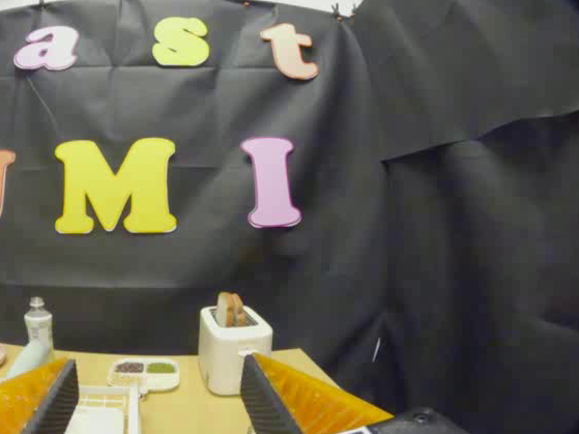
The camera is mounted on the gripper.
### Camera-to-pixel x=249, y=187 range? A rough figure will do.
983 mm.

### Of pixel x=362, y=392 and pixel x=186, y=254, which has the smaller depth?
Pixel x=186, y=254.

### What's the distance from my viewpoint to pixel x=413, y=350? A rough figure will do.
895 mm.

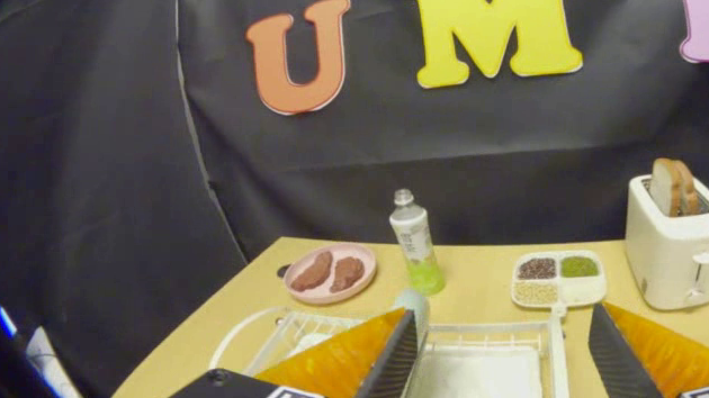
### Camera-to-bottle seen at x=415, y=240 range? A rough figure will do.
589 mm.

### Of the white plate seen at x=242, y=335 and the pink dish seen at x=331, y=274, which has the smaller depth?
The white plate.

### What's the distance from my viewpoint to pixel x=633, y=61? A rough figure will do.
501 mm.

